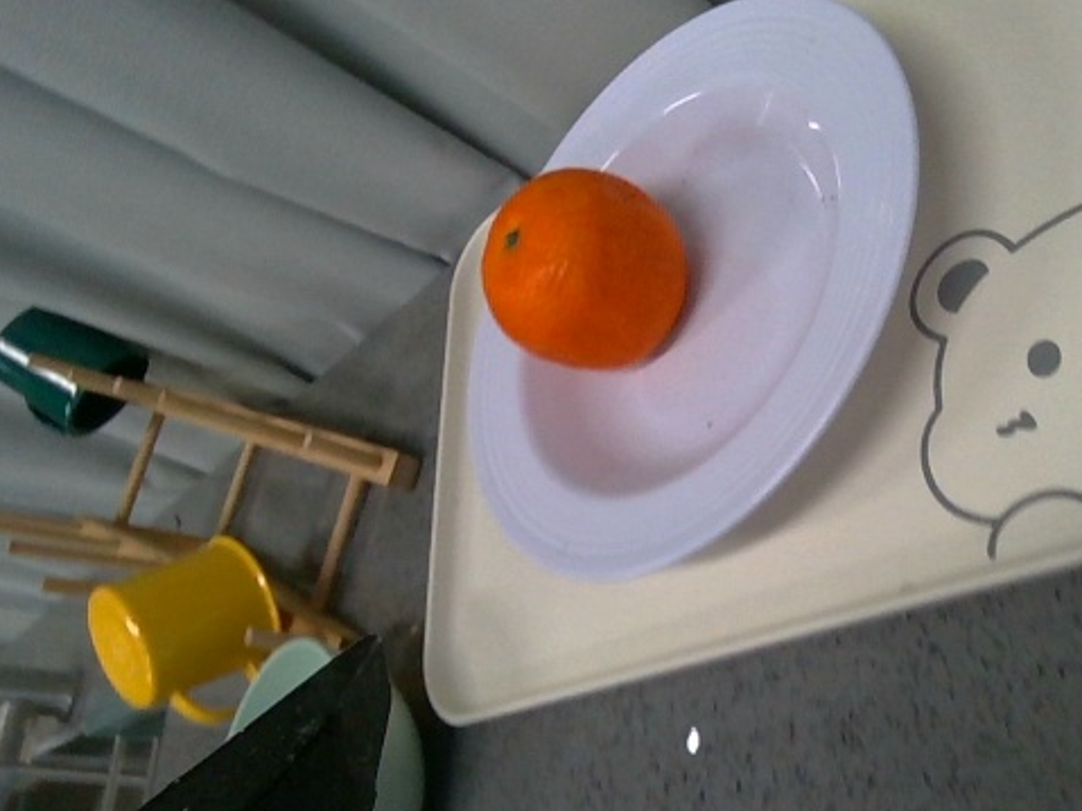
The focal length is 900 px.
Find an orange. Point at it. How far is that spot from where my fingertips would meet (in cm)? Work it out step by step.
Where the fingertips would meet: at (735, 660), depth ≈ 10.0 cm
Orange: at (583, 267), depth ≈ 31.5 cm
Ahead = object depth - fingertip depth = 31.5 - 10.0 = 21.5 cm
Right of the fingertips ≈ -3.6 cm
Down from the fingertips ≈ -8.9 cm
Total distance = √(ahead² + right² + down²) = √(21.5² + (-3.6)² + (-8.9)²) = 23.5 cm
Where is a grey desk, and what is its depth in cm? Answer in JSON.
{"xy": [891, 809], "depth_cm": 23.7}
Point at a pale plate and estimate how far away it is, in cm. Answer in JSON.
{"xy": [800, 247], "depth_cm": 32.0}
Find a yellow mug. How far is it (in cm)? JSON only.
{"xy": [179, 622], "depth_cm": 46.8}
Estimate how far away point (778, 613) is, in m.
0.28
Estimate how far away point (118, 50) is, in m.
0.37
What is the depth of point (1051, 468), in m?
0.23
